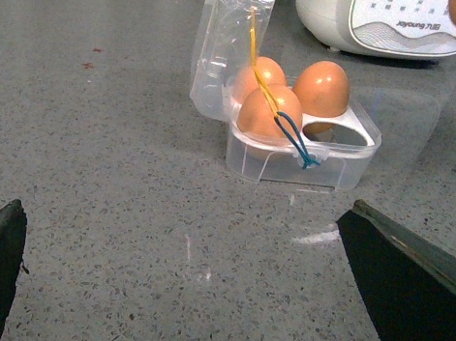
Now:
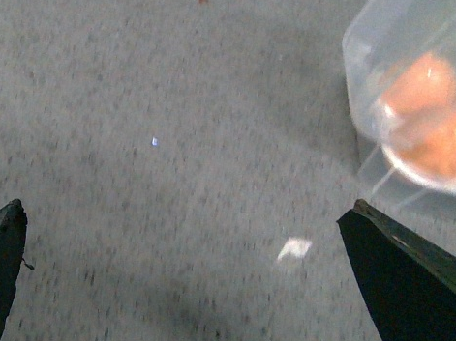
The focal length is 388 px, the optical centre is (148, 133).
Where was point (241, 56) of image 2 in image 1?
[126, 100]
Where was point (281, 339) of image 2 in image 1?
[192, 304]
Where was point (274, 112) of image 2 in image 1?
[160, 134]
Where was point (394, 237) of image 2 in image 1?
on the gripper
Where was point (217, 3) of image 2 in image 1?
[101, 67]
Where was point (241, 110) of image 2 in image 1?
[131, 138]
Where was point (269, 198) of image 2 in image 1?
[165, 197]
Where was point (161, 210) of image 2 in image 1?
[65, 227]
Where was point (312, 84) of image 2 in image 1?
[190, 109]
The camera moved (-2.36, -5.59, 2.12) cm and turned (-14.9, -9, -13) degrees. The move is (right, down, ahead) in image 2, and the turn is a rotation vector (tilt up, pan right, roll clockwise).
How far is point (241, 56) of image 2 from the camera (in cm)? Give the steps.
Match in image 1: (126, 100)
Lens distortion: small
With the camera's turn undone = (126, 100) rotated by (14.9, 9, 13) degrees = (208, -3)
Parallax in y = -3 − 56 = -59 px
Pixels from centre = -3 − 133 = -136 px
Depth = (focal length × move down − pixels from centre × move ahead) ÷ parallax = (388 × (-5.59) − (-136) × 2.12) ÷ (-59) = (-2168.92 − (-288.32)) ÷ (-59) = -1880.6 ÷ (-59) = 31.9 cm
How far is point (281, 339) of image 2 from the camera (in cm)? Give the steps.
Match in image 1: (192, 304)
Lens distortion: small
With the camera's turn undone = (192, 304) rotated by (14.9, 9, 13) degrees = (222, 208)
Parallax in y = 208 − 339 = -131 px
Pixels from centre = 208 − 133 = 75 px
Depth = (focal length × move down − pixels from centre × move ahead) ÷ parallax = (388 × (-5.59) − 75 × 2.12) ÷ (-131) = (-2168.92 − 159) ÷ (-131) = -2327.92 ÷ (-131) = 17.8 cm
